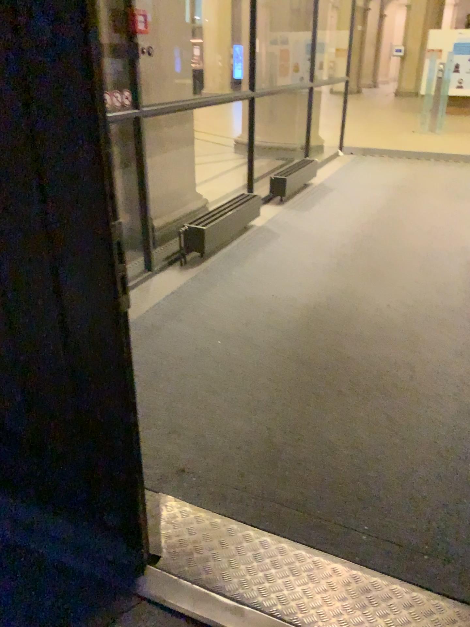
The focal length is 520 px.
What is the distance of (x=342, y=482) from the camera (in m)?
2.00

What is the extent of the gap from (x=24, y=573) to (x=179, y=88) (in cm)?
386

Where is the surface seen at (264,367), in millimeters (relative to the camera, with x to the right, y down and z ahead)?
(160, 319, 2729)

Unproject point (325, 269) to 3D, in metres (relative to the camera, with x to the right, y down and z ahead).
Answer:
(0.69, -0.28, 3.94)

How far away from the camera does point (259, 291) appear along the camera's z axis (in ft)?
11.8

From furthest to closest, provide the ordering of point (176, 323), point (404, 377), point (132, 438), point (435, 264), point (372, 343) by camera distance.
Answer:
1. point (435, 264)
2. point (176, 323)
3. point (372, 343)
4. point (404, 377)
5. point (132, 438)

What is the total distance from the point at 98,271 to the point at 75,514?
889mm

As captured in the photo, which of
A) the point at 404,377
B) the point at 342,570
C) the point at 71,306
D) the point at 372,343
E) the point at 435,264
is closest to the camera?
the point at 71,306

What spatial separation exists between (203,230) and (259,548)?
2909mm

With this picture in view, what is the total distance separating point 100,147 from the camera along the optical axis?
1.05 meters

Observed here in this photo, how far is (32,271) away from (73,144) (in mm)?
344

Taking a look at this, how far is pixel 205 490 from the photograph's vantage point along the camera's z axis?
6.38ft

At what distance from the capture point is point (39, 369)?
1377mm

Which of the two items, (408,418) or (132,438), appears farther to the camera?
(408,418)

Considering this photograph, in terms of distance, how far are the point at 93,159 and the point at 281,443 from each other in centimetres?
152

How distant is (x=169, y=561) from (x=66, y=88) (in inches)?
54.0

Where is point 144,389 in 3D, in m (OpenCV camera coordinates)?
(-0.44, 0.40, 2.54)

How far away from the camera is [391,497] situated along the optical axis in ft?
6.33

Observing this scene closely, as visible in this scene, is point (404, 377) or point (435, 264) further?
point (435, 264)

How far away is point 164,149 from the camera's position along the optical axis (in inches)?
177

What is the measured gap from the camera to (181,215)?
4609 millimetres

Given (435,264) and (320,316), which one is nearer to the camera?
(320,316)

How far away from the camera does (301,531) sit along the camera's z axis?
1777 millimetres
